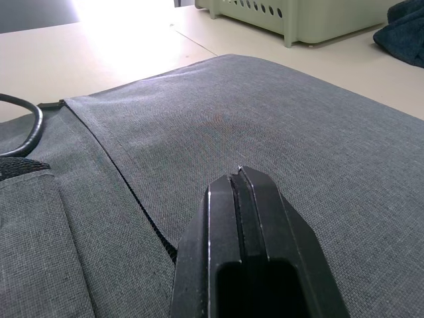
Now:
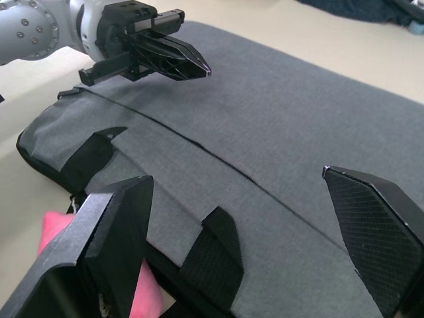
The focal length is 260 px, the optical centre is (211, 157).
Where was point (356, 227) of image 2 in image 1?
on the gripper
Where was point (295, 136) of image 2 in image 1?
out of view
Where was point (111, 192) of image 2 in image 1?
on the gripper
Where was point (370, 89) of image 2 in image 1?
out of view
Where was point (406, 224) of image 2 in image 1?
on the gripper
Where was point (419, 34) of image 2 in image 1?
out of view
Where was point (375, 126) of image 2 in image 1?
out of view
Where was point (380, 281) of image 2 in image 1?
on the gripper
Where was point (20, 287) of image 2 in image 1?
on the gripper
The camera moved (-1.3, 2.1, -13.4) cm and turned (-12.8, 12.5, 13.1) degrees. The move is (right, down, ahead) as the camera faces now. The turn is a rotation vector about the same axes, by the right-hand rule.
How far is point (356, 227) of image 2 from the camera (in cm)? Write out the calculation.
Match in image 1: it moves with the camera, so can't triangulate
Estimated depth ~ 8.0 cm
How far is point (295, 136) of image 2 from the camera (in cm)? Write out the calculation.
Match in image 1: out of view, so can't triangulate
Estimated depth ~ 24.4 cm
